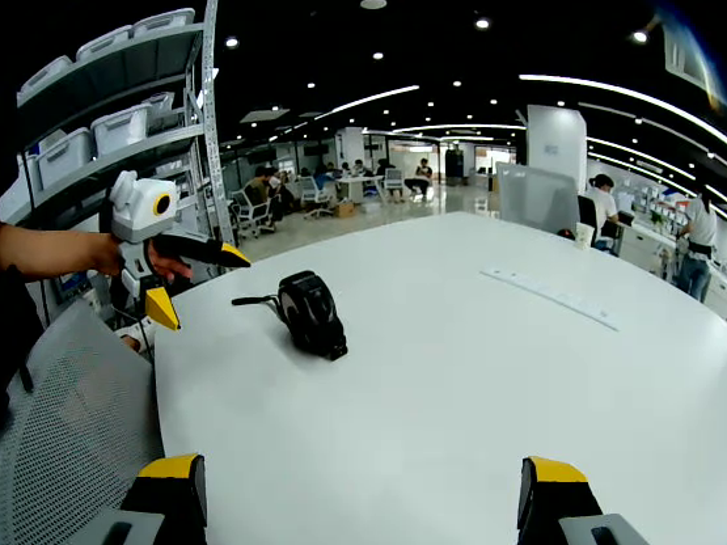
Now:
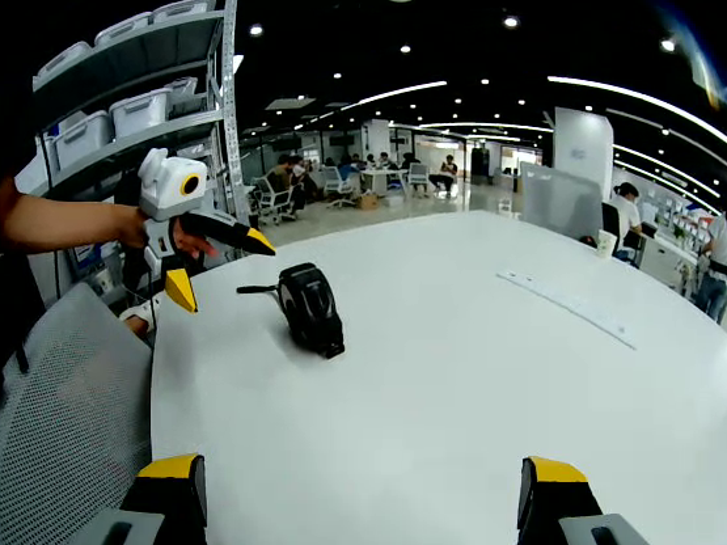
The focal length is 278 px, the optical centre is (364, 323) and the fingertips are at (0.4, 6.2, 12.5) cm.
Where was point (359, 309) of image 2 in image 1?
[356, 313]
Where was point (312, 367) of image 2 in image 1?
[315, 370]
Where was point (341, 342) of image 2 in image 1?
[344, 344]
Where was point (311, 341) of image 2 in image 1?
[314, 344]
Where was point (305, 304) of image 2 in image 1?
[308, 309]
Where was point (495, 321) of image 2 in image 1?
[486, 316]
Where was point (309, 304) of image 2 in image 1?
[312, 309]
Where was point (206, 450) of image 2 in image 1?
[207, 453]
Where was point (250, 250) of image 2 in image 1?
[230, 265]
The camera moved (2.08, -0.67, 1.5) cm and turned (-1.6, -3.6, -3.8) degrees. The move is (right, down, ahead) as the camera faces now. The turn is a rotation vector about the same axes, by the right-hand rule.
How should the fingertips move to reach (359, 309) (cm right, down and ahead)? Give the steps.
In image 1: (356, 313)
Lens distortion: small
With the camera's turn undone = (356, 313) rotated by (1.6, 3.6, 3.8) degrees = (374, 305)
Shift in x = 374 - 359 = 15 px
Pixels from centre = 374 - 364 = 10 px
Depth = (focal length × move right - pixels from centre × move ahead) / shift = (278 × 2.08 - 10 × 1.5) / 15 = (578.24 - 15) / 15 = 563.24 / 15 = 37.5 cm
Right of the camera = (x - centre x) × depth / focal length = (359 - 364) × 37.5 / 278 = -0.7 cm
Down from the camera = (y - centre y) × depth / focal length = (309 - 323) × 37.5 / 278 = -1.9 cm
From the fingertips = (right, down, depth) - fingertips = (-0.7, -1.9, 37.5) - (0.4, 6.2, 12.5) = (-1.1, -8.1, 25.0) cm
Between the fingers? no
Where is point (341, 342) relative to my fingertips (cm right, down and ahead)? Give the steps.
In image 1: (344, 344)
Lens distortion: small
With the camera's turn undone = (344, 344) rotated by (1.6, 3.6, 3.8) degrees = (360, 335)
Shift in x = 360 - 341 = 19 px
Pixels from centre = 360 - 364 = -4 px
Depth = (focal length × move right - pixels from centre × move ahead) / shift = (278 × 2.08 - (-4) × 1.5) / 19 = (578.24 - (-6)) / 19 = 584.24 / 19 = 30.7 cm
Right of the camera = (x - centre x) × depth / focal length = (341 - 364) × 30.7 / 278 = -2.5 cm
Down from the camera = (y - centre y) × depth / focal length = (342 - 323) × 30.7 / 278 = 2.1 cm
From the fingertips = (right, down, depth) - fingertips = (-2.5, 2.1, 30.7) - (0.4, 6.2, 12.5) = (-2.9, -4.1, 18.2) cm
Between the fingers? no
